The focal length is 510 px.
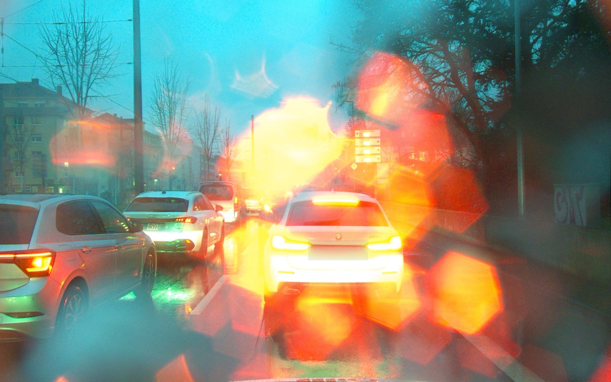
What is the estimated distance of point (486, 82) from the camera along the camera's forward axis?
14783 mm

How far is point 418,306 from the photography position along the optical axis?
5.97 m

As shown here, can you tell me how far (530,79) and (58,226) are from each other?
12.7 m

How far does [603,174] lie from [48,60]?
14878 mm

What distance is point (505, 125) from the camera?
14584mm

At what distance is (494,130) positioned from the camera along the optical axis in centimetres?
1457

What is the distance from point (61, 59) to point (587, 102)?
499 inches

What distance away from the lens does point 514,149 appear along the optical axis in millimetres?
14079

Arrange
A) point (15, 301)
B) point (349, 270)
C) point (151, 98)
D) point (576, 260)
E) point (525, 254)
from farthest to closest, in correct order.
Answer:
point (151, 98) > point (525, 254) > point (576, 260) > point (349, 270) > point (15, 301)

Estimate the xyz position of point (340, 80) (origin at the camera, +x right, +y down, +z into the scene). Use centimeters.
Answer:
(211, -709, 3556)

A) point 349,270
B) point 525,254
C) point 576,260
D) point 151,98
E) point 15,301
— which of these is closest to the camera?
point 15,301

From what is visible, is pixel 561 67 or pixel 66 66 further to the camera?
pixel 66 66

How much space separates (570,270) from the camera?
29.2 ft

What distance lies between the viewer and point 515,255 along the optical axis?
11.2 m

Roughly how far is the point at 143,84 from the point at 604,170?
1530 centimetres

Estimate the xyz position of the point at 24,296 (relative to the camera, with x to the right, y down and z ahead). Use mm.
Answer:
(-2378, 860, 4265)

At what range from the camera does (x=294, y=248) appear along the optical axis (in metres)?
6.10

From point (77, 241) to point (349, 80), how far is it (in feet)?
83.6

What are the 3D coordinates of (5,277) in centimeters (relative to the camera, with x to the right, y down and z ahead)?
(-253, 71, 426)

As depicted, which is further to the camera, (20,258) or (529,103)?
(529,103)

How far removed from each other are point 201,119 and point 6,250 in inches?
1225

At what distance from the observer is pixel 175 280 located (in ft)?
33.9

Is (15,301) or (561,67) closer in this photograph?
(15,301)
